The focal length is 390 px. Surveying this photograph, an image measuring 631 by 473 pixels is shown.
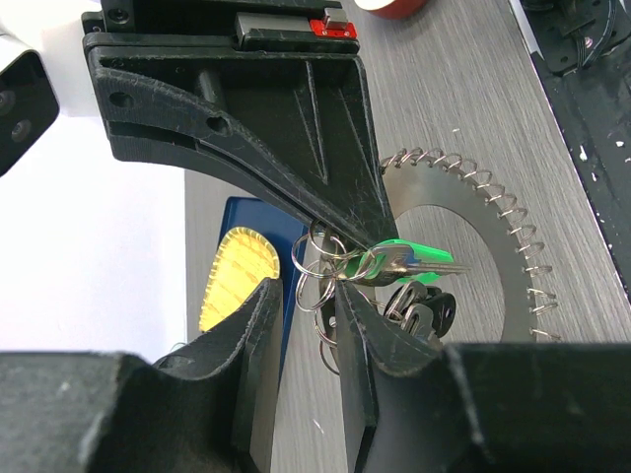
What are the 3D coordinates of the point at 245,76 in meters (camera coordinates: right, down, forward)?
(-0.026, -0.061, 0.145)

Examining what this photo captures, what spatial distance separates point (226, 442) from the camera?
63 millimetres

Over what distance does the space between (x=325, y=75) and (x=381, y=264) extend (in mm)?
80

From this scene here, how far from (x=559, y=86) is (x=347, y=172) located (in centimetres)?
35.6

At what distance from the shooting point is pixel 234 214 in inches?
28.81

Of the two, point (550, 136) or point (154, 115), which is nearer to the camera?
point (154, 115)

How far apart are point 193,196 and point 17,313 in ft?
1.25

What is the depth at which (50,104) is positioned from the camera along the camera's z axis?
15.1 cm

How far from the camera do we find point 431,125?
0.48 metres

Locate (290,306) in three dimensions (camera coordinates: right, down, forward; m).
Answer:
(-0.039, 0.103, 0.587)

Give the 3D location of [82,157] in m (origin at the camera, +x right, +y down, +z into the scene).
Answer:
(-0.469, -0.163, 0.769)

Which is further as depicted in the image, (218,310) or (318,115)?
(218,310)

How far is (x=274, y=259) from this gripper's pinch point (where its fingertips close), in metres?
0.44

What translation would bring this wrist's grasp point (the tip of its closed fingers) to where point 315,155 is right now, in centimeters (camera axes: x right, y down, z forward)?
(0.3, -5.1, 0.3)

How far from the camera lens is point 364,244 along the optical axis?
0.501ft

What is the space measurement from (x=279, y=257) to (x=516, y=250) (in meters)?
0.45

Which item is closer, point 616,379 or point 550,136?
point 616,379

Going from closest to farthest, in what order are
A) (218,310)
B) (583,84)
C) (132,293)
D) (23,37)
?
(23,37) < (583,84) < (218,310) < (132,293)

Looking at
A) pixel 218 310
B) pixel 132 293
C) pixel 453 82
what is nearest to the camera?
pixel 453 82

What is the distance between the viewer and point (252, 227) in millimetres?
689

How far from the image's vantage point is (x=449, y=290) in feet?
1.42

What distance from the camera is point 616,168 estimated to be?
0.35 m

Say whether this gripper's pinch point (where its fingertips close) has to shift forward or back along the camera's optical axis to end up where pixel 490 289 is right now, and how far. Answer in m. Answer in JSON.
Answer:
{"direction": "forward", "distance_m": 0.253}

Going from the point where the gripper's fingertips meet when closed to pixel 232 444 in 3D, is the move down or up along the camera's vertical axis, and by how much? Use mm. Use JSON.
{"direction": "down", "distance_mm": 17}

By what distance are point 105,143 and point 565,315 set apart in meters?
0.86

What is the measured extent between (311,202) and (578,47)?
0.39 meters

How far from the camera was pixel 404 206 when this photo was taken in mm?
194
